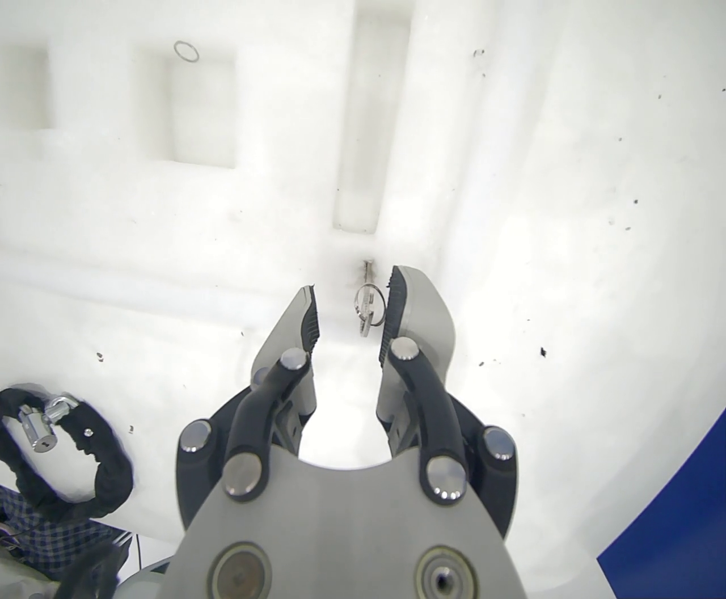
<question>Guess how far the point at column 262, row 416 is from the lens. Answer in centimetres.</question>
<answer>Roughly 6.8 cm from the viewpoint.</answer>
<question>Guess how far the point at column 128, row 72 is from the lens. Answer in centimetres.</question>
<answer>Roughly 12.4 cm from the viewpoint.</answer>
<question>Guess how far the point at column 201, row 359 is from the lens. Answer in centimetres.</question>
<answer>Roughly 21.0 cm from the viewpoint.</answer>
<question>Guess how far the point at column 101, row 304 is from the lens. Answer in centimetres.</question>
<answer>Roughly 19.8 cm from the viewpoint.</answer>
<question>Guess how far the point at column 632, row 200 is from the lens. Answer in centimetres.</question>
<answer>Roughly 15.0 cm from the viewpoint.</answer>
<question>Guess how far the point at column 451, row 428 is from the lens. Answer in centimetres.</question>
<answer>Roughly 6.6 cm from the viewpoint.</answer>
